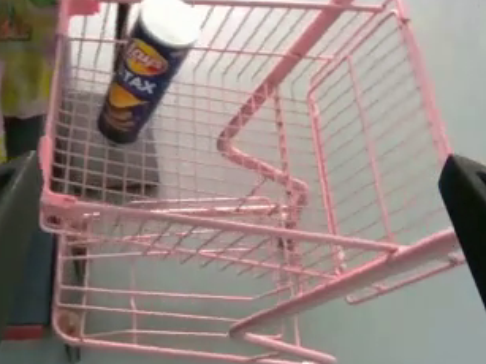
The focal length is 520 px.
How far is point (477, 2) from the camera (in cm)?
211.3
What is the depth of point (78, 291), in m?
1.157
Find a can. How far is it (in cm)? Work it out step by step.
Location: (163, 32)
Endpoints: (121, 60), (172, 82)
Apparent size = √((172 - 121)² + (82 - 60)²) = 56 px
True size ≈ 6.1 cm
Distance from the camera = focal length · true size / apparent size = 520 · 6.1 / 56 = 56.6 cm
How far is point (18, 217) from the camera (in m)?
0.106
